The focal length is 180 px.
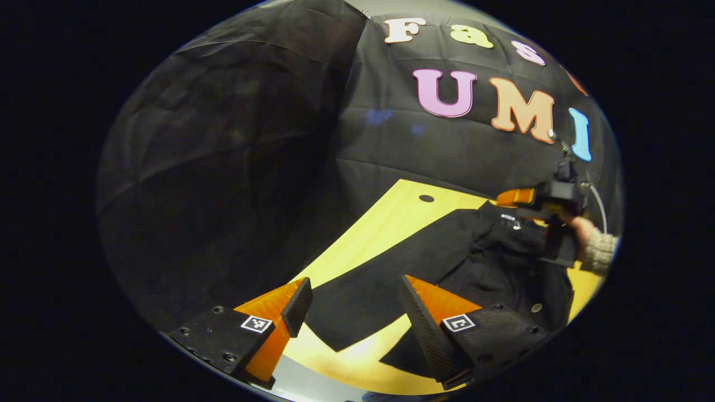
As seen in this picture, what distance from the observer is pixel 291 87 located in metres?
0.425

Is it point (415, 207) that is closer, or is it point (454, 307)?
point (454, 307)

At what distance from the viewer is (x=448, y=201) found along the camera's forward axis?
50.4 centimetres

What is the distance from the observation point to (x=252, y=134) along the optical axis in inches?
14.63

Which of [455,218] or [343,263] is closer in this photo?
[343,263]

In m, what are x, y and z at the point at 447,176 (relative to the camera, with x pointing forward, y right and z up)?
(0.725, 0.412, 0.138)

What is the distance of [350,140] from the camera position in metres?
0.870

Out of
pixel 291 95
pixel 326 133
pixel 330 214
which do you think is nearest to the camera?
pixel 291 95

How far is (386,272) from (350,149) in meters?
0.779

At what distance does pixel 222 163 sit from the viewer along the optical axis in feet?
1.023

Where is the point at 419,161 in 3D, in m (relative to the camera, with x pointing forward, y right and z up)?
(0.763, 0.286, 0.222)

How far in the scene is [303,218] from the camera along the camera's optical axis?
0.730m

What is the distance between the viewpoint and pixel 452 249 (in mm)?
289

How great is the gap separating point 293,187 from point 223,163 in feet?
1.031

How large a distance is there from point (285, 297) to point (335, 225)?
2.973 feet

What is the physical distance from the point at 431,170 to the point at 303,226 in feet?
2.134

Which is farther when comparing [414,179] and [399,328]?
[414,179]

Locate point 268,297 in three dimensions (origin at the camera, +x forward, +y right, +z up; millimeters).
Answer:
(87, -57, -68)

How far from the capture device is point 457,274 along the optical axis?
9.20 inches

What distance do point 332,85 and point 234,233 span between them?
0.765m

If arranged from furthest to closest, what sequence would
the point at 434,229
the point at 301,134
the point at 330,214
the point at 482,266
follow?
the point at 330,214 > the point at 301,134 > the point at 434,229 > the point at 482,266

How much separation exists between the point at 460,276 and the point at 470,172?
62.0 centimetres

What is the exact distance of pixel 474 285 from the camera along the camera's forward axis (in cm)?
20.6
